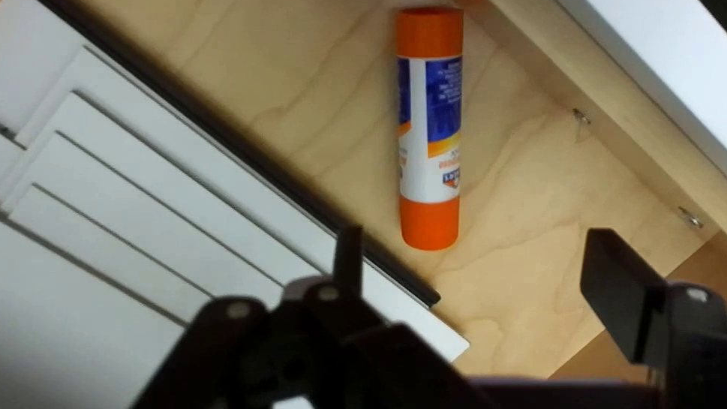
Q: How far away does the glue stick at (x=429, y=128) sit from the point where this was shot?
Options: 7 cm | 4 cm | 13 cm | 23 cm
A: 23 cm
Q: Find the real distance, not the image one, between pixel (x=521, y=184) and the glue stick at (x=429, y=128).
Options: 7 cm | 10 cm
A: 7 cm
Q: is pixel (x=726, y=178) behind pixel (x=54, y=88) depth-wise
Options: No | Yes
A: No
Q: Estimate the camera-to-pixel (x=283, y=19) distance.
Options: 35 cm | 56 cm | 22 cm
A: 22 cm
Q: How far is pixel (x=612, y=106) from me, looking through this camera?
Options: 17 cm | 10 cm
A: 17 cm
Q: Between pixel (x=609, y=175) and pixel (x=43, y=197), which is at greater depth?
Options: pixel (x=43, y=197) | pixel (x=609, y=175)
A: pixel (x=609, y=175)
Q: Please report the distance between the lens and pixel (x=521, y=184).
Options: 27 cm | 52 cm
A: 27 cm
